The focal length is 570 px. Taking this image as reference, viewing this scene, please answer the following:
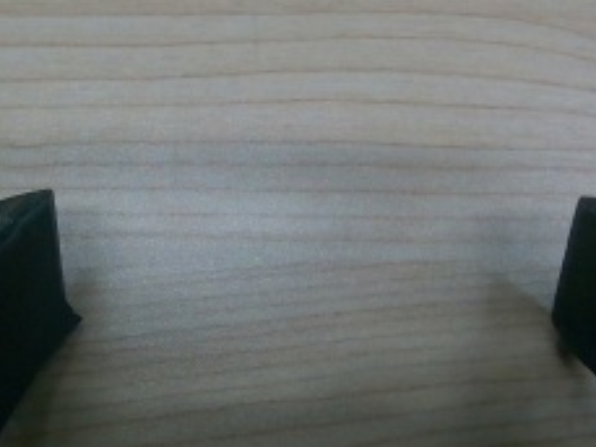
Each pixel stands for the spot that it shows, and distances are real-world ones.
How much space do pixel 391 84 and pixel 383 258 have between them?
41 mm

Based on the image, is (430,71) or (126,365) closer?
(126,365)

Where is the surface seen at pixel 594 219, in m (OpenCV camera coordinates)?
(0.040, -0.001, 0.079)

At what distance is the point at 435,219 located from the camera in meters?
0.112

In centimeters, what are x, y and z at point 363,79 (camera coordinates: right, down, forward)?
(1.4, -3.2, 12.5)

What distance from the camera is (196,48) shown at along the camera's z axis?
0.412ft

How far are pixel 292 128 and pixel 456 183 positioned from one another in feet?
0.115

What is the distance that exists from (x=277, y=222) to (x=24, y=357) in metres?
0.051

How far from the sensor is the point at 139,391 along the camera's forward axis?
0.313 ft

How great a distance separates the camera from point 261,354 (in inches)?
3.91

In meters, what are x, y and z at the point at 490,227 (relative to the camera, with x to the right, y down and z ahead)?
(0.037, 0.001, 0.112)

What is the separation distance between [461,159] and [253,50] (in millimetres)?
51

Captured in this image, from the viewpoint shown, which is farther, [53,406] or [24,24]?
[24,24]

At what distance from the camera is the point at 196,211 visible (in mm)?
110

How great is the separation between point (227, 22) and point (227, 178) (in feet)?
0.135

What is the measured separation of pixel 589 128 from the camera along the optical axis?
0.123m

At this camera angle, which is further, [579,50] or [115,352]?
[579,50]

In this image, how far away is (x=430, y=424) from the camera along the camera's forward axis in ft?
0.317

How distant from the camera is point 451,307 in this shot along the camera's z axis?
10.5 cm

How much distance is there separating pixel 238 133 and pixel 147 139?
1.9cm

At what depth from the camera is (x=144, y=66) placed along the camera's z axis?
12.3 centimetres
